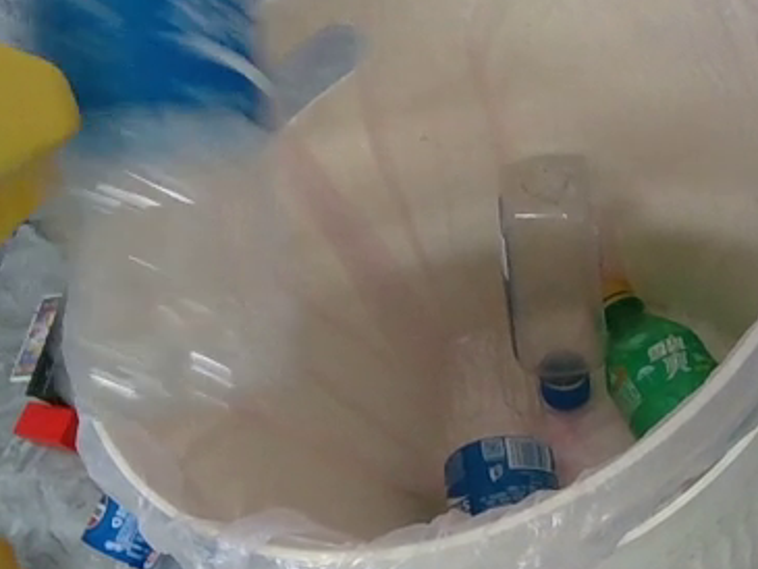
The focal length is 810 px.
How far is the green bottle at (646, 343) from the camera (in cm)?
46.6
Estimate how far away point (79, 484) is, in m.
0.654
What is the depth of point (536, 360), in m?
0.461
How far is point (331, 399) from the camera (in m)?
0.432
